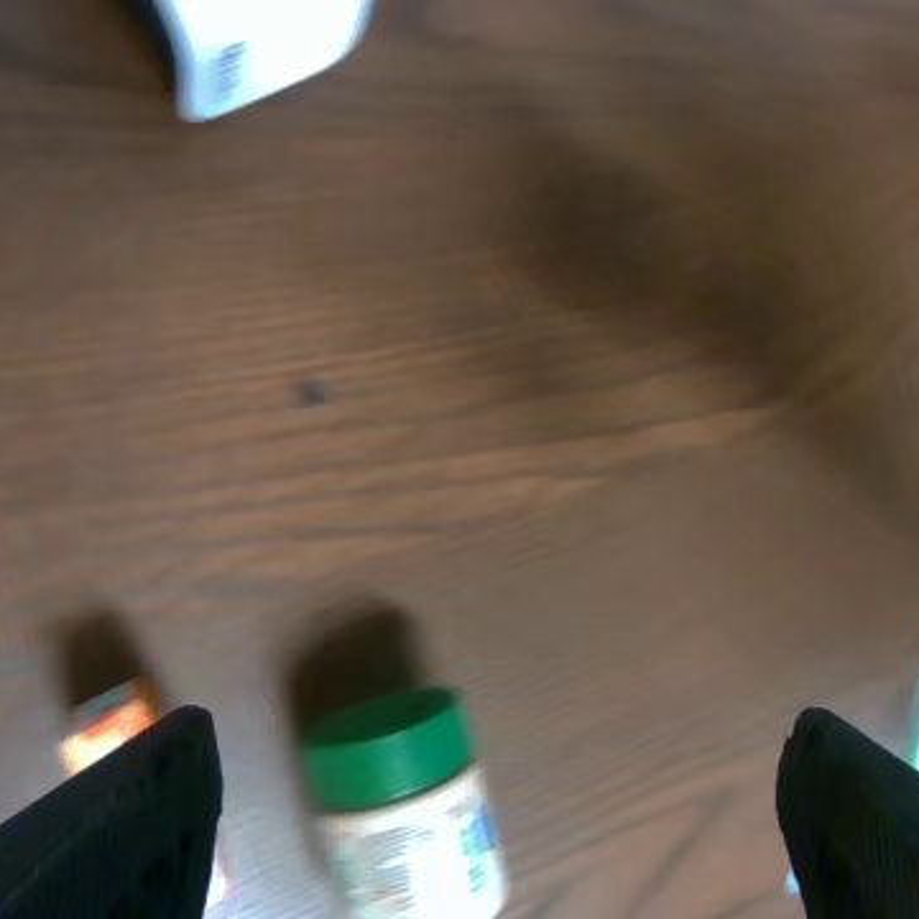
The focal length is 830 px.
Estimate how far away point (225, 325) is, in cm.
34.9
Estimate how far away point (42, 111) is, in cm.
32.4
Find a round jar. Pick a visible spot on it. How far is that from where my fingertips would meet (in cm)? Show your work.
Where the fingertips would meet: at (485, 753), depth ≈ 9.5 cm
Round jar: at (394, 779), depth ≈ 29.9 cm
Ahead = object depth - fingertip depth = 29.9 - 9.5 = 20.4 cm
Right of the fingertips ≈ -3.5 cm
Down from the fingertips ≈ 8.2 cm
Distance = sqrt(ahead^2 + right^2 + down^2) = sqrt(20.4^2 + (-3.5)^2 + 8.2^2) = 22.3 cm
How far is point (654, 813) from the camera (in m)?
0.425
